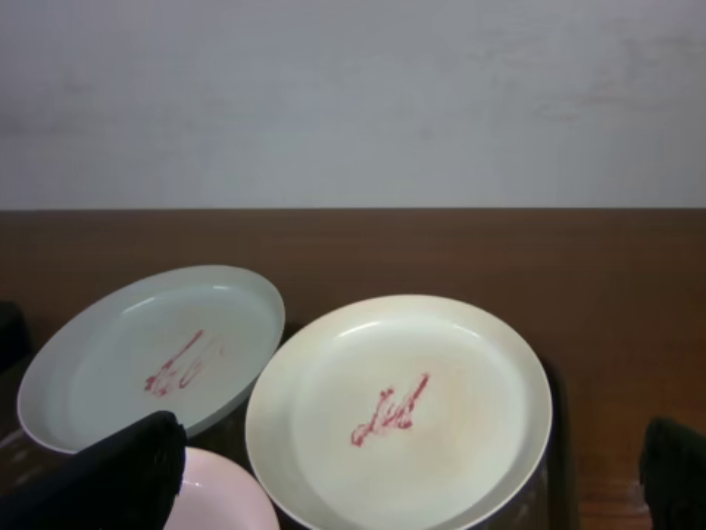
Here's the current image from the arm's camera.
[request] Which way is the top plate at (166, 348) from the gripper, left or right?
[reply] Left.
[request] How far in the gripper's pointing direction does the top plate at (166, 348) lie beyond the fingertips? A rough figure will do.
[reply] Around 0.25 m.
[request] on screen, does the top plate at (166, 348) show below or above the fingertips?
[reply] Above.
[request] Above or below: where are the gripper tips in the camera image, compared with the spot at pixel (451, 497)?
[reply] Above.
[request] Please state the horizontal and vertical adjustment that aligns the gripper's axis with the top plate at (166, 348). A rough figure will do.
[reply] 0.20 m left and 0.15 m down.
